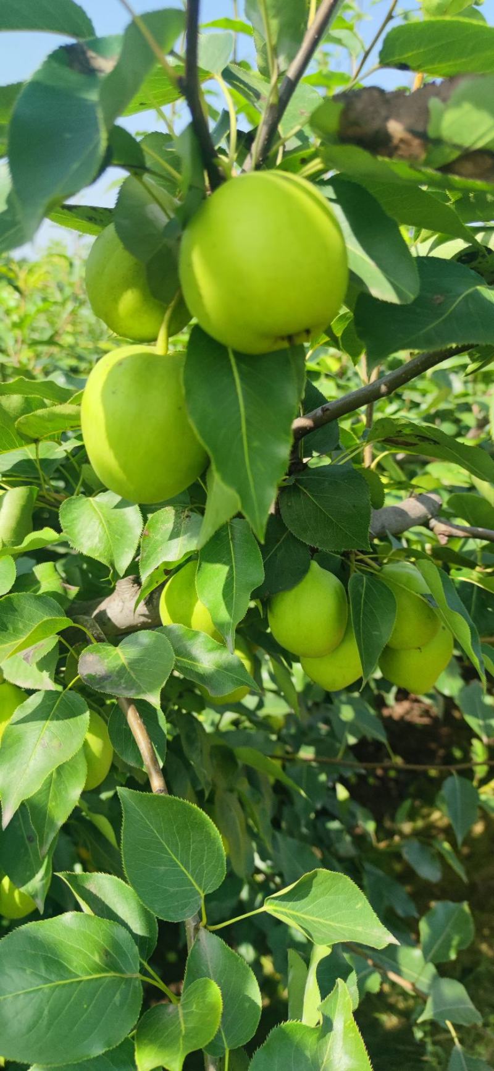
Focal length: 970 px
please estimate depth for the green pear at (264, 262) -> That's 351 millimetres.
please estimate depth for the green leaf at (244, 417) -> That's 391 millimetres.
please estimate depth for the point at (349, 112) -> That's 376 millimetres.
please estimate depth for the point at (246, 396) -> That's 398 millimetres.
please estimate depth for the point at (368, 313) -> That's 440 millimetres.
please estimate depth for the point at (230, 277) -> That's 357 millimetres.
